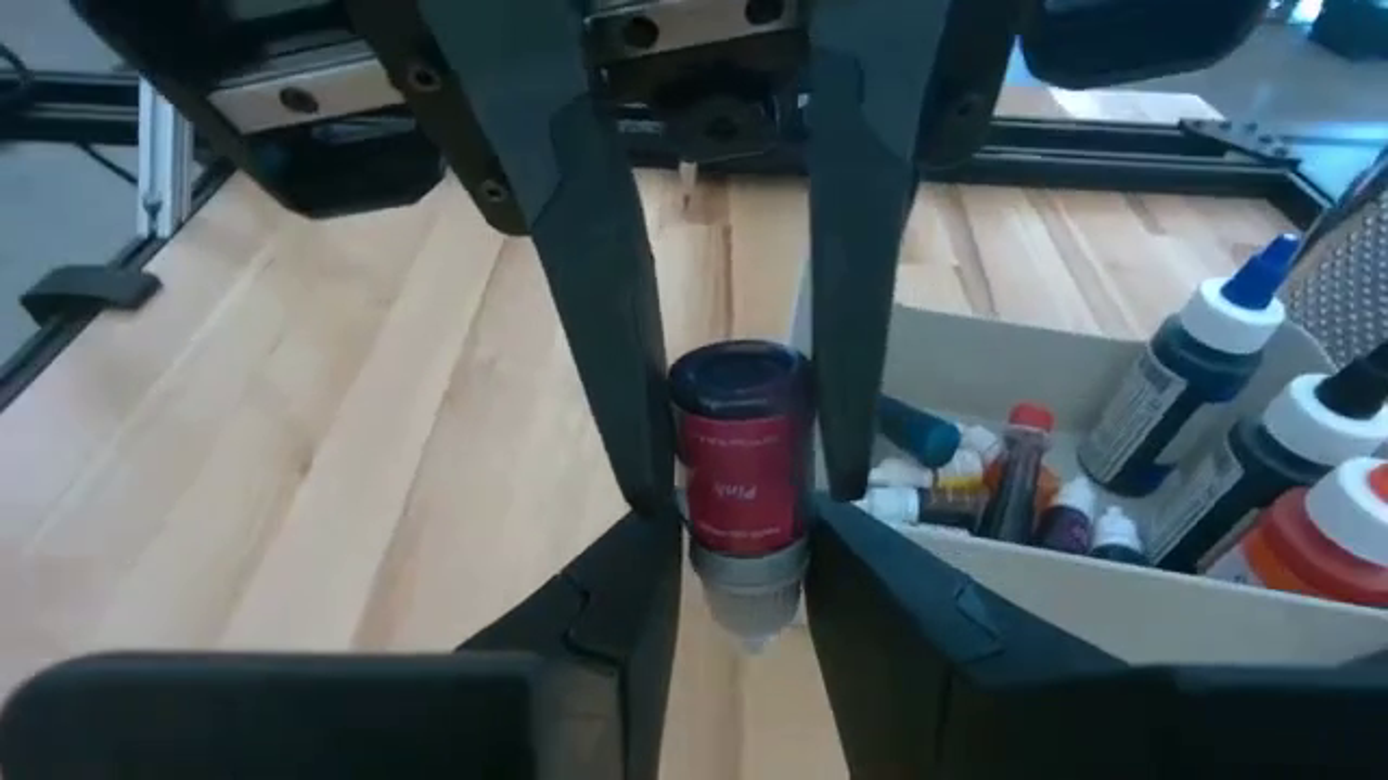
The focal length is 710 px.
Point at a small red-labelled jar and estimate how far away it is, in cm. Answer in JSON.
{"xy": [740, 380], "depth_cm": 8.8}
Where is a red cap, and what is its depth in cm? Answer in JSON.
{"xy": [1029, 414], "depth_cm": 28.8}
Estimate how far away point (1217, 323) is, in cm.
24.5
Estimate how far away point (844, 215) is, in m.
0.08
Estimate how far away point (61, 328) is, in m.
0.36
